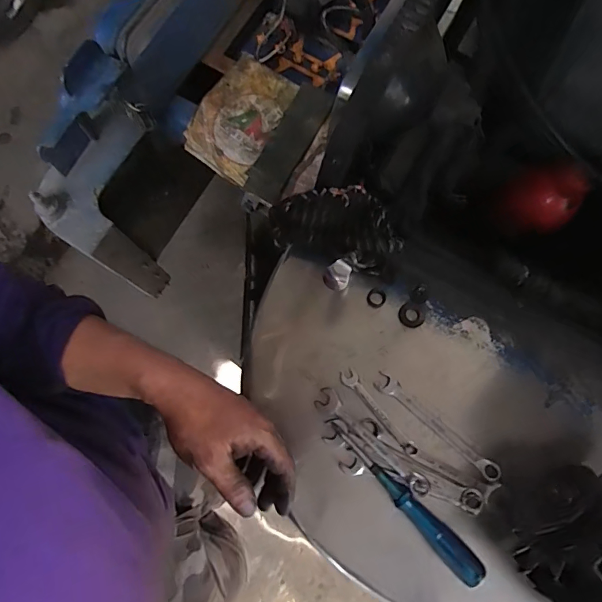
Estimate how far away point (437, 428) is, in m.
0.448
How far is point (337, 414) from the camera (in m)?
0.439
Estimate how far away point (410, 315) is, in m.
0.484
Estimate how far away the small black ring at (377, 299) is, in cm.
49.3
